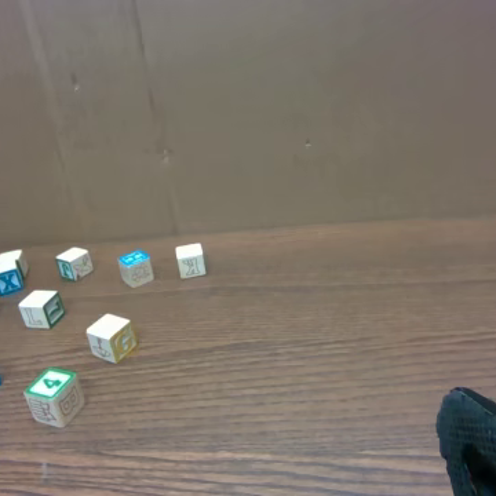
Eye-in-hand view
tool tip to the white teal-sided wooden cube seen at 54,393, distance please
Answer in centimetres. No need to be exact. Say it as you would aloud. Twenty-eight centimetres
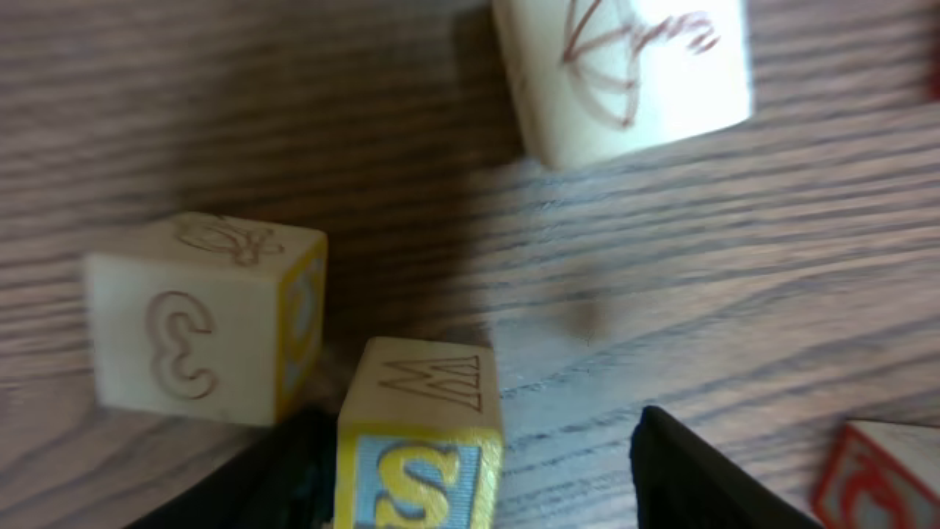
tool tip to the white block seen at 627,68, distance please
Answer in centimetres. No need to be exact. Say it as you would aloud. Seven centimetres
